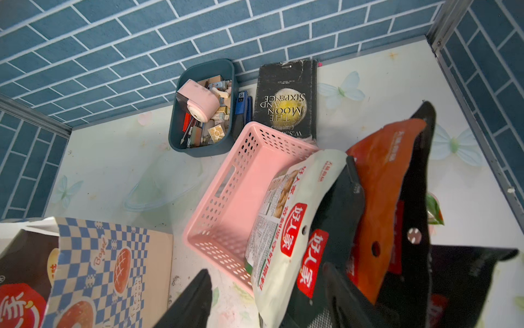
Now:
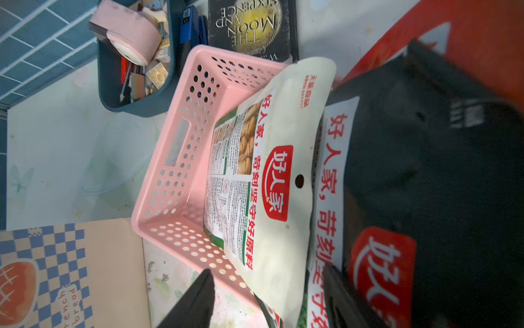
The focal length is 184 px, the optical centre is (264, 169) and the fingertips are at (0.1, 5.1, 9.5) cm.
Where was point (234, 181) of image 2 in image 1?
[269, 221]
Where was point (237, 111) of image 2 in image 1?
[287, 172]
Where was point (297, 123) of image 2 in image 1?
[313, 190]
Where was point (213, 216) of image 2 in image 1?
[251, 246]
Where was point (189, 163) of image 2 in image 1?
[227, 197]
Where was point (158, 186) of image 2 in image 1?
[206, 211]
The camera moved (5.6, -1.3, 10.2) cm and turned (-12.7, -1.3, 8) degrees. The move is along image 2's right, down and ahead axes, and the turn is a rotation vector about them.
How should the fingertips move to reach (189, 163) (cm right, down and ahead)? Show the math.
Match in image 1: (227, 197)
Lens distortion: small
With the camera's turn undone = (227, 197) rotated by (12.7, 1.3, -8) degrees = (233, 161)
Shift in x = 233 - 189 = 44 px
Pixels from centre = 233 - 264 = -31 px
Depth = (focal length * move right - pixels from centre * move ahead) / shift = (184 * 5.6 - (-31) * 10.2) / 44 = (1030.4 - (-316.2)) / 44 = 1346.6 / 44 = 30.6 cm
Right of the camera = (x - centre x) * depth / focal length = (189 - 264) * 30.6 / 184 = -12.5 cm
Down from the camera = (y - centre y) * depth / focal length = (163 - 169) * 30.6 / 184 = -1.0 cm
Offset = (right, down, depth) - fingertips = (-12.5, -1.0, 30.6) - (0.1, 5.1, 9.5) = (-12.6, -6.1, 21.1) cm
Between the fingers? no
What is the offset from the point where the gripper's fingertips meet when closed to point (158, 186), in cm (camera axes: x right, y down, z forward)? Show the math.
Match in image 1: (206, 211)
Lens distortion: small
With the camera's turn undone = (206, 211) rotated by (12.7, 1.3, -8) degrees = (216, 177)
Shift in x = 216 - 158 = 58 px
Pixels from centre = 216 - 264 = -48 px
Depth = (focal length * move right - pixels from centre * move ahead) / shift = (184 * 5.6 - (-48) * 10.2) / 58 = (1030.4 - (-489.6)) / 58 = 1520 / 58 = 26.2 cm
Right of the camera ~ -15.1 cm
Down from the camera ~ 2.2 cm
Offset = (right, down, depth) - fingertips = (-15.1, 2.2, 26.2) - (0.1, 5.1, 9.5) = (-15.2, -2.9, 16.7) cm
Between the fingers? no
